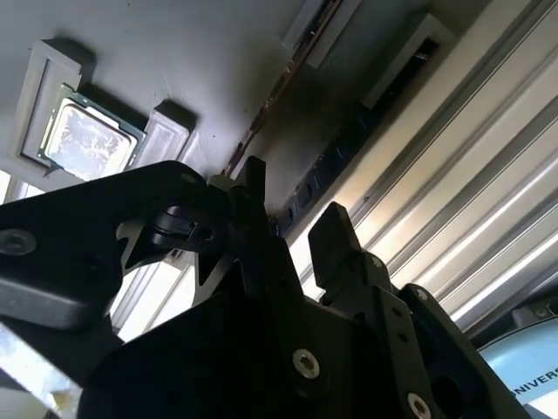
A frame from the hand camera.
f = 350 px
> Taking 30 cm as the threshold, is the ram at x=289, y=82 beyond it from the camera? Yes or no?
No.
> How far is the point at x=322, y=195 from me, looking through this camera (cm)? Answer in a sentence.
The camera is separated from the point at x=322, y=195 by 14.8 cm.
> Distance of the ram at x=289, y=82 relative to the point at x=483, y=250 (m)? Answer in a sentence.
The point at x=483, y=250 and the ram at x=289, y=82 are 0.145 m apart.
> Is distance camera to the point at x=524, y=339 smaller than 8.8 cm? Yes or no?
No.
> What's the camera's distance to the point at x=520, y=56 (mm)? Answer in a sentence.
The point at x=520, y=56 lies at roughly 146 mm from the camera.
